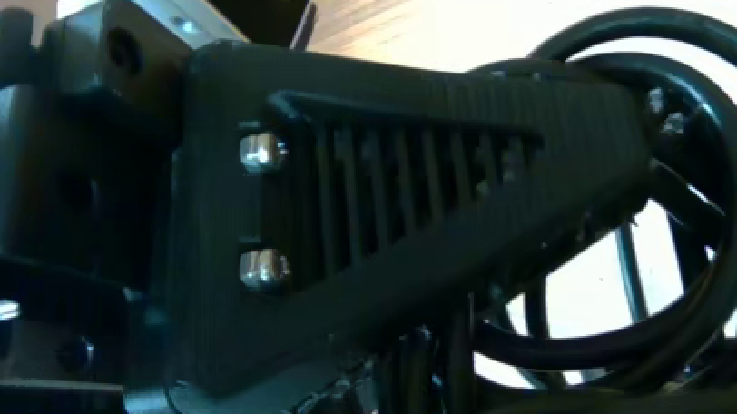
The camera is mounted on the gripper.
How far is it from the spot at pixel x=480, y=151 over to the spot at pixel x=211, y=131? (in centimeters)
4.6

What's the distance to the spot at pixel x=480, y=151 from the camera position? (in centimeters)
9.7

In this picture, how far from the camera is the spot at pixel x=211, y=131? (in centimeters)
10.4

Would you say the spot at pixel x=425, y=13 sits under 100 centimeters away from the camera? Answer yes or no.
Yes

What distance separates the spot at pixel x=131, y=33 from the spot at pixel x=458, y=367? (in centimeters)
7.8

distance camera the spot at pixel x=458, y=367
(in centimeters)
9.1

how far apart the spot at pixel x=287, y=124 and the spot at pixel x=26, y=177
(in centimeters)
3.9

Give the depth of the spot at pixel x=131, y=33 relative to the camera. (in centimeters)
10.6

